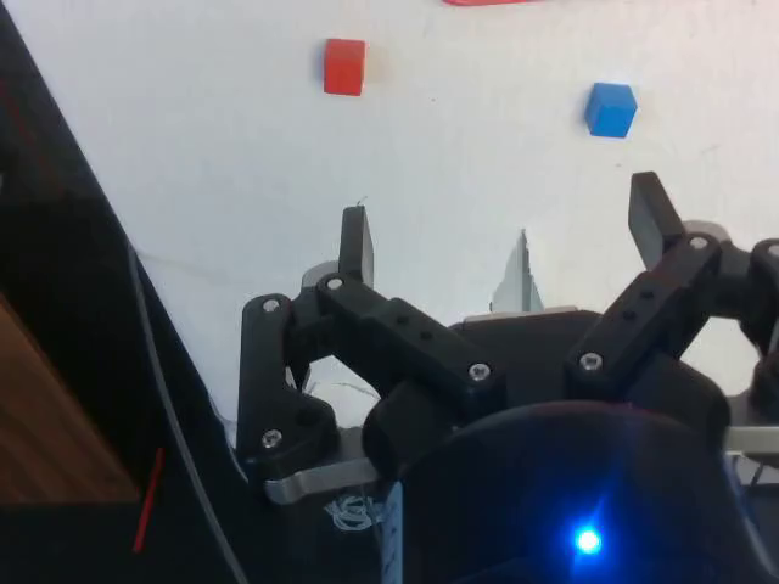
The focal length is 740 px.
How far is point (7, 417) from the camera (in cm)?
96.4
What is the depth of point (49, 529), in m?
1.165
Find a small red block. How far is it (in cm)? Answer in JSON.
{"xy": [346, 67], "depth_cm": 54.8}
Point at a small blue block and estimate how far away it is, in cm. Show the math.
Location: (611, 108)
Endpoints: (608, 136), (613, 83)
Span in pixels = √((613 - 608)² + (136 - 83)²) = 53 px
Physical span ≈ 4.0 cm
Depth = focal length · physical span / span in pixels = 740 · 4.0 / 53 = 55.8 cm
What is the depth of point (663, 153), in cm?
62.3
